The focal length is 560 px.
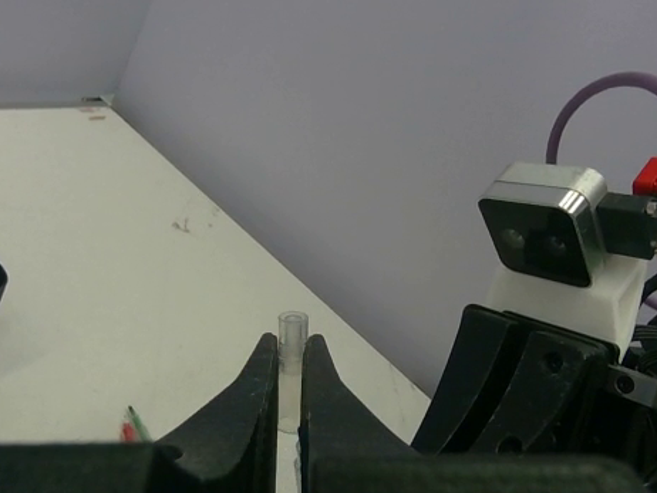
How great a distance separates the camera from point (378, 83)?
0.716m

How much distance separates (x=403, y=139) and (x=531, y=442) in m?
0.570

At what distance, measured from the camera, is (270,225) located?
2.714 ft

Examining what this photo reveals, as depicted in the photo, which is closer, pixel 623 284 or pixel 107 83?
pixel 623 284

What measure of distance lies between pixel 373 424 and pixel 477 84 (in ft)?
2.096

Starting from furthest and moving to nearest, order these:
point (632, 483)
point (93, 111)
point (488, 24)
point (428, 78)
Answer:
point (93, 111) → point (428, 78) → point (488, 24) → point (632, 483)

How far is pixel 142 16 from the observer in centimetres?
84.8

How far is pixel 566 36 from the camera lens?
2.019 feet

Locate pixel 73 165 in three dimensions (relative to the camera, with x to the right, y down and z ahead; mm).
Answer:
(-320, -101, 694)

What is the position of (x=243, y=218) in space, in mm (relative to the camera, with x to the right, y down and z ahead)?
(-129, -42, 846)

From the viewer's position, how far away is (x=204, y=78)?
2.723 feet

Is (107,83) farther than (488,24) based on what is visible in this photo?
Yes

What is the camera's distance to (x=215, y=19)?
802mm

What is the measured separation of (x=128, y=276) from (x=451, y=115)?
1.382 ft

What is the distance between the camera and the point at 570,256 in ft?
0.662

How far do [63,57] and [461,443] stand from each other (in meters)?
0.790

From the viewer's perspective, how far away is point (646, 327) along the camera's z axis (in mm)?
253

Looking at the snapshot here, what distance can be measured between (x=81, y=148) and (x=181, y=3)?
0.869 feet

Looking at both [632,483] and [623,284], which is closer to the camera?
[632,483]

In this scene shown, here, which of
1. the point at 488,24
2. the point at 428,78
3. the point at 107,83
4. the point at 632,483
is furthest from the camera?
the point at 107,83

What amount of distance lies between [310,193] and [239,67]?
206 mm

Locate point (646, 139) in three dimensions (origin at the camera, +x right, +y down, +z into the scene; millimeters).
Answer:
(340, -113, 602)

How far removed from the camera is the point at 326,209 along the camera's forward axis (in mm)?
783
